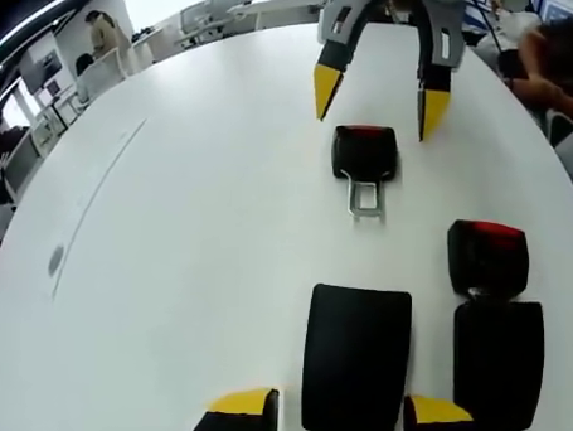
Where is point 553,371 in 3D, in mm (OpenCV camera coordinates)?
(174, 95, 84)

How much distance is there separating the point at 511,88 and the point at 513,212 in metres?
0.747

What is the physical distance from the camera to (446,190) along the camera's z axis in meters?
0.183

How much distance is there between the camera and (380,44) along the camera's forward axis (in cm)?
39.3

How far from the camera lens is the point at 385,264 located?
158 mm

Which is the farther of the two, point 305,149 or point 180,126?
point 180,126

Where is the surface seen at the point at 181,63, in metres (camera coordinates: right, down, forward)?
(-0.261, -0.368, 0.529)

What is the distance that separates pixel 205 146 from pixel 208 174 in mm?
47

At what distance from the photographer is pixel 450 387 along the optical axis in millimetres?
105

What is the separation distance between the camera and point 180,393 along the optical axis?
0.135m

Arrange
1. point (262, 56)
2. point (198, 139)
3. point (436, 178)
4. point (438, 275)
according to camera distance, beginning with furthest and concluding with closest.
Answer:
point (262, 56)
point (198, 139)
point (436, 178)
point (438, 275)

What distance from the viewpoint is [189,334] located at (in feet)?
0.517

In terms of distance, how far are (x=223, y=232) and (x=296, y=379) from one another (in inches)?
4.61

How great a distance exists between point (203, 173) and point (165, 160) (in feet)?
0.228

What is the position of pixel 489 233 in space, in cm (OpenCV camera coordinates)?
(11.7, 0.6, 12.3)

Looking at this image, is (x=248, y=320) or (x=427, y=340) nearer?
(x=427, y=340)

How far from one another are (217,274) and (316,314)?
0.087 meters

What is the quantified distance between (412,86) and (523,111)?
0.169 meters

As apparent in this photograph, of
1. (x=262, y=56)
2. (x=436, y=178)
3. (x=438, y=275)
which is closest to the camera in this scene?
(x=438, y=275)

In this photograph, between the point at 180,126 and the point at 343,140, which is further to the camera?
the point at 180,126

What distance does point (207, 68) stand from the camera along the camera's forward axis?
0.442 metres

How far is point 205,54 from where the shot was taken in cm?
52.1

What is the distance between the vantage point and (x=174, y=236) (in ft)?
0.683
